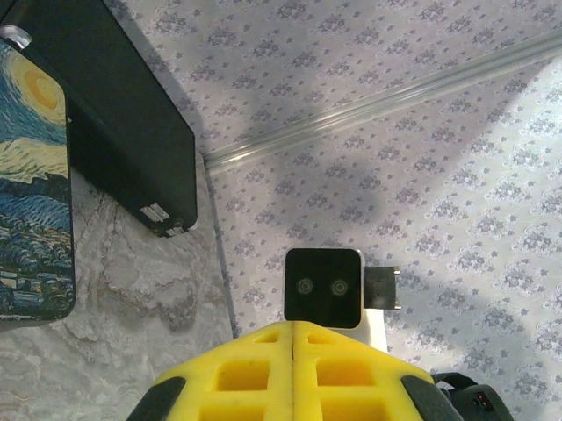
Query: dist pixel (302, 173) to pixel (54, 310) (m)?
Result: That's roughly 0.695 metres.
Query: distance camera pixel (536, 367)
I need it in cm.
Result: Close to 60.5 centimetres.
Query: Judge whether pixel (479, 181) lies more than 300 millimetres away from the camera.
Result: yes
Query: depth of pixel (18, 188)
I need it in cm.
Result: I'd estimate 19.3 centimetres.
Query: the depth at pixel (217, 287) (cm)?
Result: Its depth is about 65.6 centimetres.
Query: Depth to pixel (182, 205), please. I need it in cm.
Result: The depth is 45.0 centimetres.
